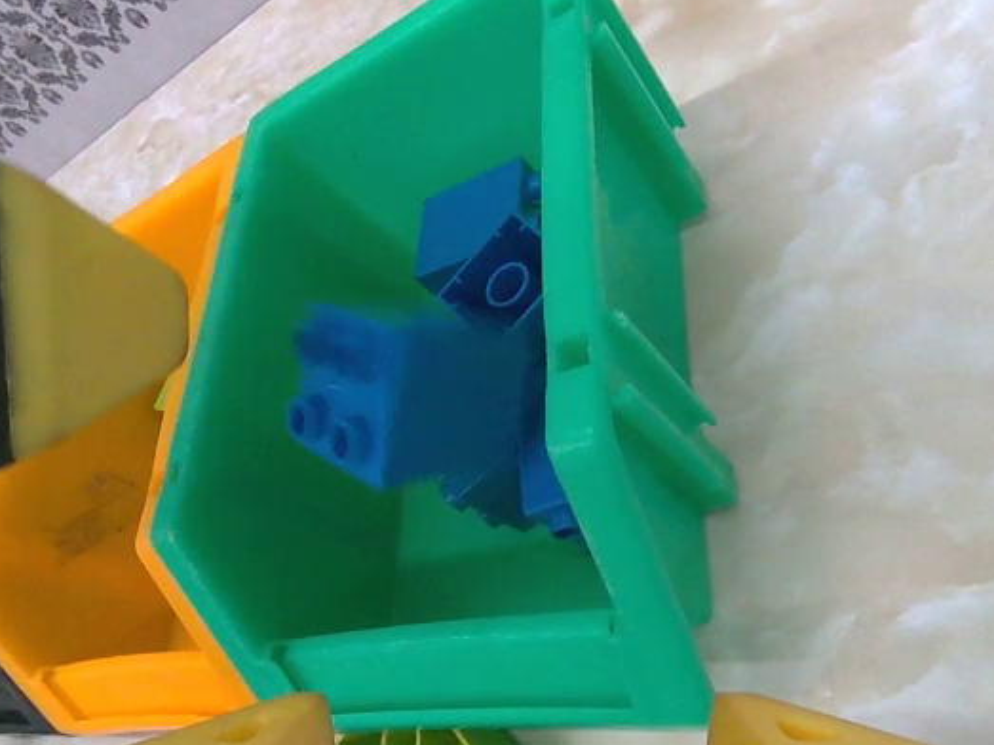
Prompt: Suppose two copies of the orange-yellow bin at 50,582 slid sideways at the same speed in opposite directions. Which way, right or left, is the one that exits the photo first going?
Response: left

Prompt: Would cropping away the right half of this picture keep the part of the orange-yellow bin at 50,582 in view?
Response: yes

